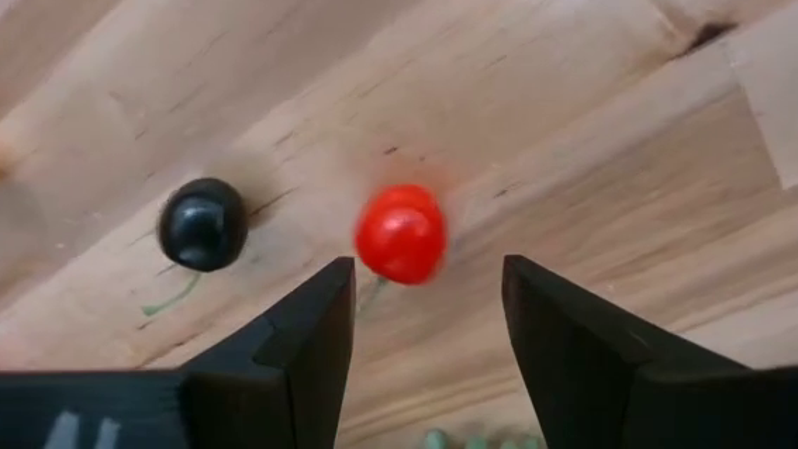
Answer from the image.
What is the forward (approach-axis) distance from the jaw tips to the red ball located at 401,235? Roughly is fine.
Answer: 0.01 m or so.
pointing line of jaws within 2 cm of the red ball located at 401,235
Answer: yes
